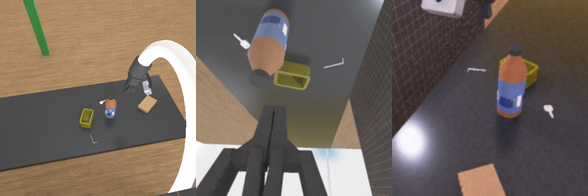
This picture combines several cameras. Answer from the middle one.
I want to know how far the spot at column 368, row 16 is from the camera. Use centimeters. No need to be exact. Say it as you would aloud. Twenty-seven centimetres.
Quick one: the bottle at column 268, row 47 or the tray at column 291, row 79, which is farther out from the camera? The tray.
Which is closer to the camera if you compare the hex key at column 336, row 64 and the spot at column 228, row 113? The hex key at column 336, row 64.
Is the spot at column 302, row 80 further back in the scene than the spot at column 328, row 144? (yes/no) No.
